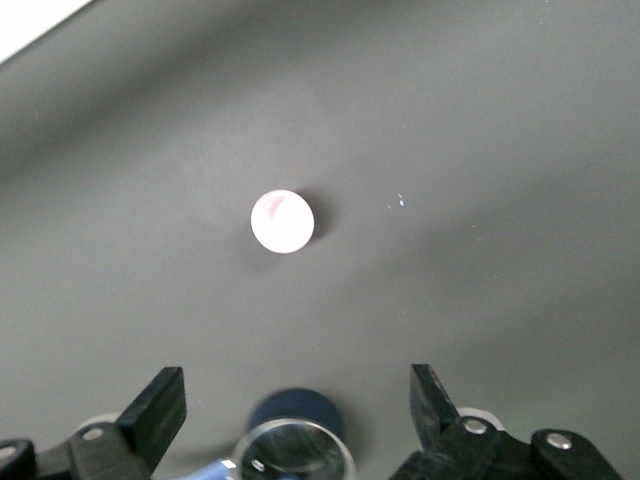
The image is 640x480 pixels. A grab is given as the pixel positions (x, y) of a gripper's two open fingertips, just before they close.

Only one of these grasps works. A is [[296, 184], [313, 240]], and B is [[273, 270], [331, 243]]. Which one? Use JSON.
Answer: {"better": "A", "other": "misses"}

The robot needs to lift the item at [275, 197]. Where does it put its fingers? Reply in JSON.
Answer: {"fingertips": [[256, 201], [314, 230]]}

